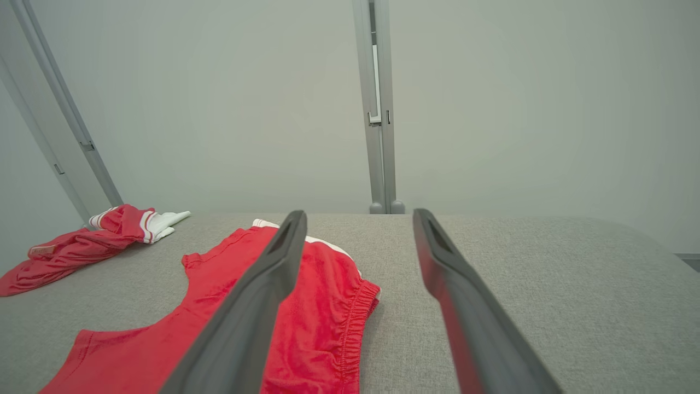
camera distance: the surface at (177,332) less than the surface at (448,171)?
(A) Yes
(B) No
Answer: (A) Yes
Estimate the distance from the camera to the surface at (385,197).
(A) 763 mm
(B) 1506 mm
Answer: (A) 763 mm
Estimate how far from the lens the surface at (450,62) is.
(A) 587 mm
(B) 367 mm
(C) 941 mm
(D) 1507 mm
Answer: (A) 587 mm
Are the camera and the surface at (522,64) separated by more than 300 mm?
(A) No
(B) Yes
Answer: (B) Yes
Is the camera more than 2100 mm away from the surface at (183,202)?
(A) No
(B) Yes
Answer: (A) No
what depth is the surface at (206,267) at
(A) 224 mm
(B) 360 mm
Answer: (B) 360 mm
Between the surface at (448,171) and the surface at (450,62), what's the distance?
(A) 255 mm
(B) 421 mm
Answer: (A) 255 mm
